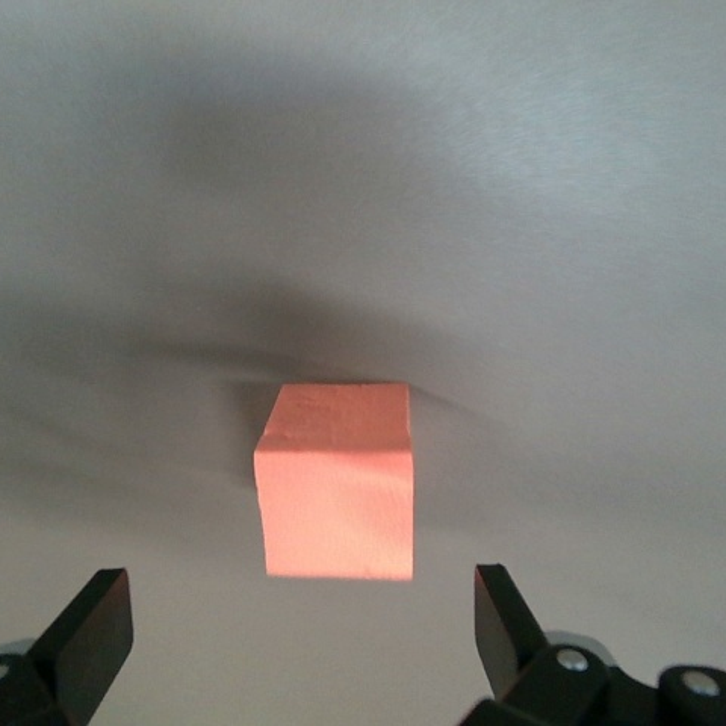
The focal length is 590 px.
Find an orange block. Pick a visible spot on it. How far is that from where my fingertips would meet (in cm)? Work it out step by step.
Where the fingertips would meet: pixel (304, 578), depth ~ 16.4 cm
Orange block: pixel (333, 454), depth ~ 21.0 cm
Ahead = object depth - fingertip depth = 21.0 - 16.4 = 4.6 cm
Right of the fingertips ~ 0.8 cm
Down from the fingertips ~ -2.8 cm
Distance = sqrt(ahead**2 + right**2 + down**2) = sqrt(4.6**2 + 0.8**2 + (-2.8)**2) = 5.4 cm
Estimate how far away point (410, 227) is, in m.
0.242
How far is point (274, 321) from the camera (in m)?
0.263
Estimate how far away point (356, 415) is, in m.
0.239
